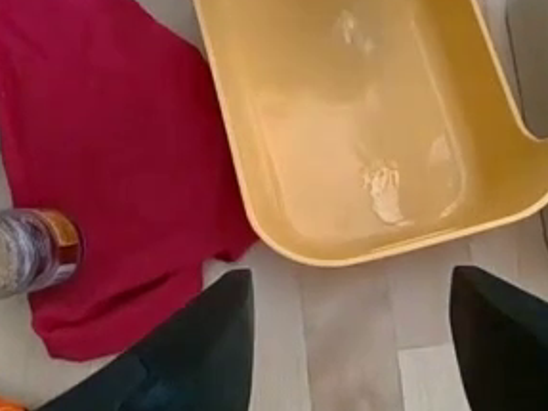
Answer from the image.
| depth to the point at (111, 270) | 29.5 cm. |
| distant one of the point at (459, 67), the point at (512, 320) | The point at (459, 67). |
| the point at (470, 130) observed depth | 33.5 cm. |
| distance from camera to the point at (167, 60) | 31.0 cm. |
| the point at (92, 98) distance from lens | 30.2 cm. |
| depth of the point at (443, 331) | 32.5 cm. |
